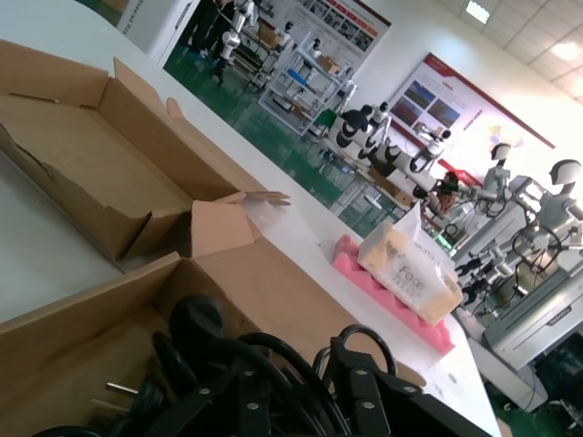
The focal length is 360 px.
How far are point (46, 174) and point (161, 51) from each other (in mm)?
2333

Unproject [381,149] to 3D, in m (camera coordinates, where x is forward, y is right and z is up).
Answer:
(1.958, 0.482, 0.386)

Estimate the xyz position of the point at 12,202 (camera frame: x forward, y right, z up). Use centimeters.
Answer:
(26.4, -21.1, 1.3)

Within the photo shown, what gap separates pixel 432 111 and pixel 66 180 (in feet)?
20.898

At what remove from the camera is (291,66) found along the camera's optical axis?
603.7cm

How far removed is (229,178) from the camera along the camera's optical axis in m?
0.445

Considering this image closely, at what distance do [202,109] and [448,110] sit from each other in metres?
5.862

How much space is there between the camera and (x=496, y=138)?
5619mm

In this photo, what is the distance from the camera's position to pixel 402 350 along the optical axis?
49.1cm

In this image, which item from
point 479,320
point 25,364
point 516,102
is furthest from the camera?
point 516,102

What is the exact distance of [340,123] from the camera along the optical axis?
2061 millimetres

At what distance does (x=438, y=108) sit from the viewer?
229.38 inches

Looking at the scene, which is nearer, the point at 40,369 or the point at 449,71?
the point at 40,369

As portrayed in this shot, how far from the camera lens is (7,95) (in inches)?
14.30

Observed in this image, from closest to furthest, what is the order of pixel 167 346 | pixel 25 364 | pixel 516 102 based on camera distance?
pixel 25 364, pixel 167 346, pixel 516 102

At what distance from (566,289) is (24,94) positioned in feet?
9.243

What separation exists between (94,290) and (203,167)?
0.903 ft

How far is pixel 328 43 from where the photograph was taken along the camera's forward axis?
5.980 m

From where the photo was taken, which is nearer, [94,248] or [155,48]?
[94,248]

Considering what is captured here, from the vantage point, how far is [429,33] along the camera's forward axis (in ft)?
18.310

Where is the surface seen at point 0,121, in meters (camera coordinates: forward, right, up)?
(0.324, -0.269, 0.091)

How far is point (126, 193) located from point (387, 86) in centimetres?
626.5

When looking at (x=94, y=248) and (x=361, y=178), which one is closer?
(x=94, y=248)
